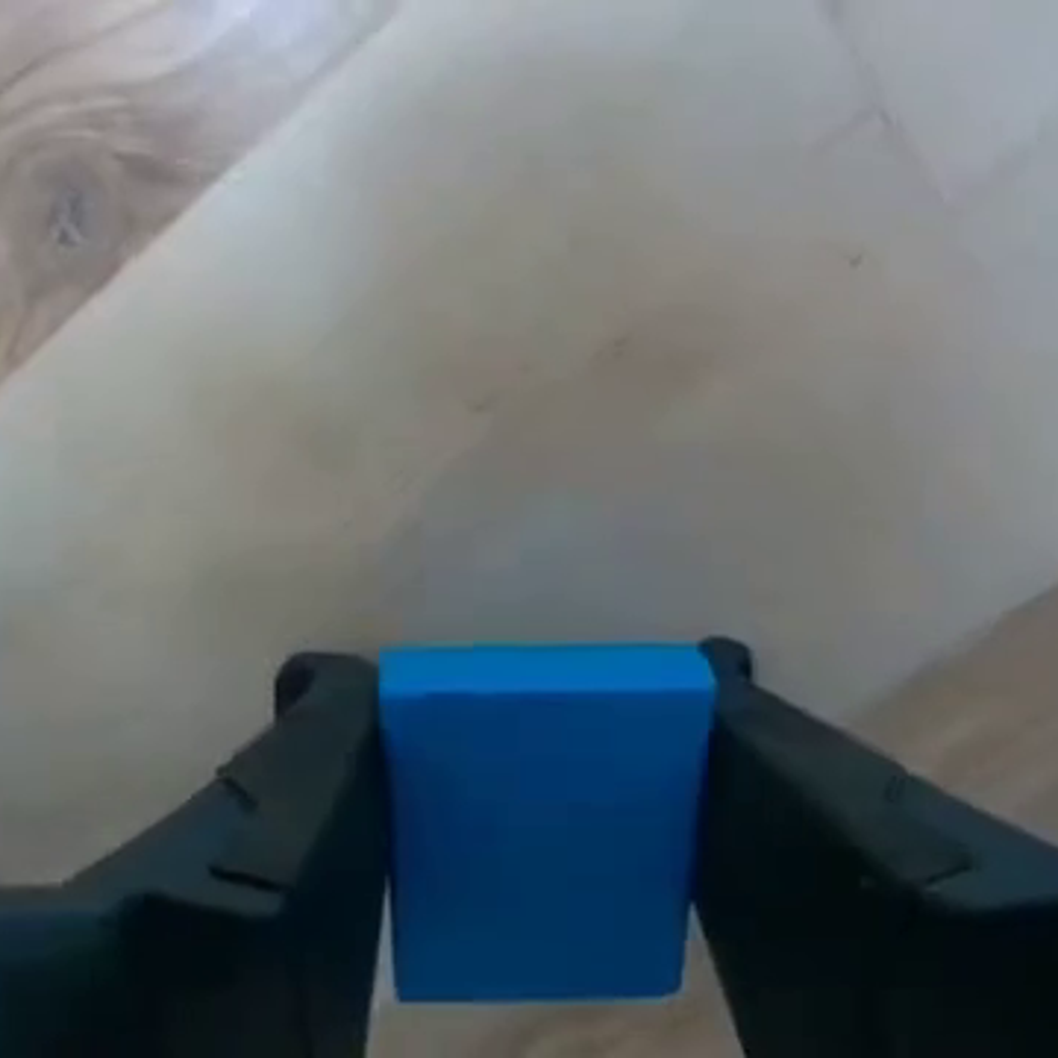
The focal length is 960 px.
The blue block located at (548, 736) is roughly 1.1 inches across.
The blue block located at (548, 736) has a depth from the camera of 3.4 inches.
